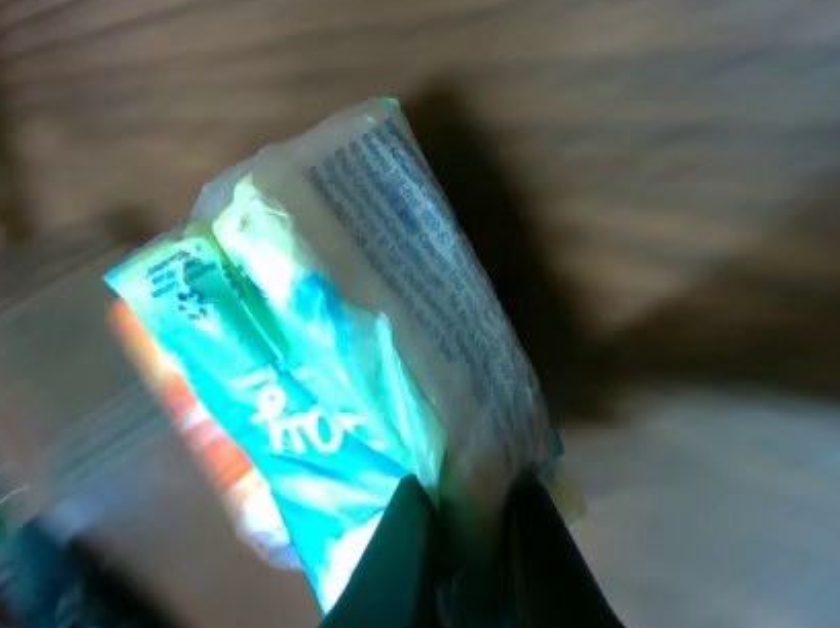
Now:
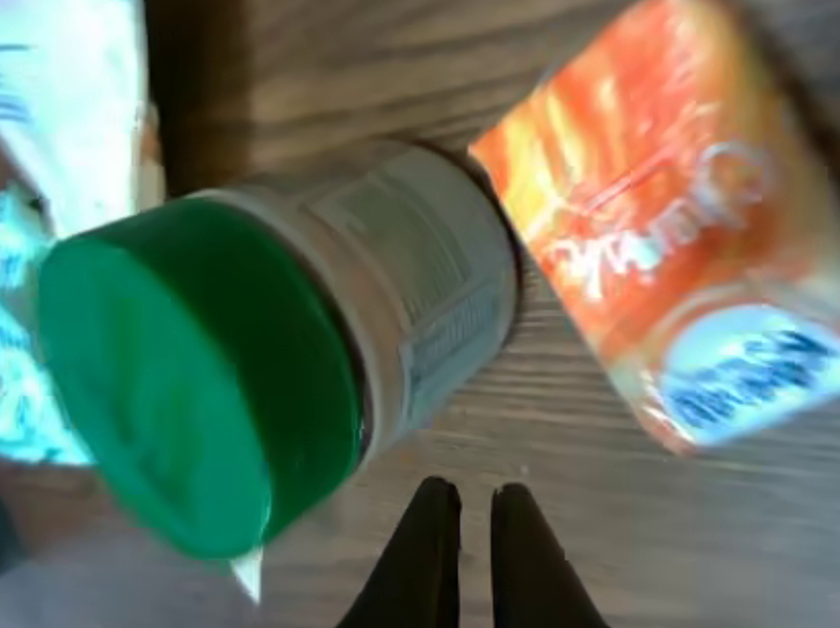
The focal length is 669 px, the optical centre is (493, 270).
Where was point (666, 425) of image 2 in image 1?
[250, 544]
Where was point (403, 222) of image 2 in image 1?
[51, 349]
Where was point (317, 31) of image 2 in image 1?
[42, 104]
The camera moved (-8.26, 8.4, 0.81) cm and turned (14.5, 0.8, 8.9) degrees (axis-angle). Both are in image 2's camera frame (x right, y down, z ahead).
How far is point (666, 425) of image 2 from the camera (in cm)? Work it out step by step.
Same point in image 1: (250, 544)
Lens distortion: small
Without the rotation = (250, 544) rotated by (-14.5, -0.8, -8.9) degrees = (266, 816)
Shift in x = 266 - 666 = -400 px
Pixels from centre = 266 - 493 = -227 px
Depth = (focal length * move right - pixels from centre * move ahead) / shift = (669 * (-8.26) - (-227) * 0.81) / (-400) = (-5525.94 - (-183.87)) / (-400) = -5342.07 / (-400) = 13.4 cm
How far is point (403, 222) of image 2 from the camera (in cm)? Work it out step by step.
Same point in image 1: (51, 349)
Lens distortion: small
Without the rotation = (51, 349) rotated by (-14.5, -0.8, -8.9) degrees = (34, 608)
Shift in y = 608 - 222 = 386 px
Pixels from centre = 608 - 270 = 338 px
Depth = (focal length * move down - pixels from centre * move ahead) / shift = (669 * 8.4 - 338 * 0.81) / 386 = (5619.6 - 273.78) / 386 = 5345.82 / 386 = 13.8 cm
